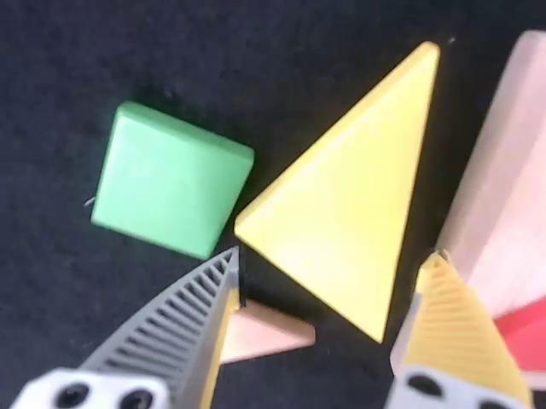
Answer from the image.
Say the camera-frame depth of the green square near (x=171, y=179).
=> 101 millimetres.
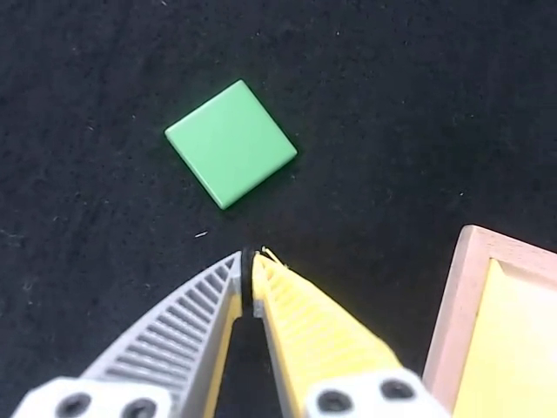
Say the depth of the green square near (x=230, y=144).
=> 144 millimetres.
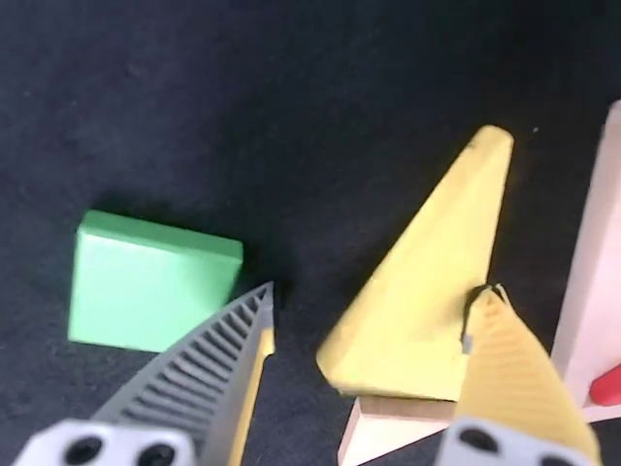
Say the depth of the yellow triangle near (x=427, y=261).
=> 120 millimetres.
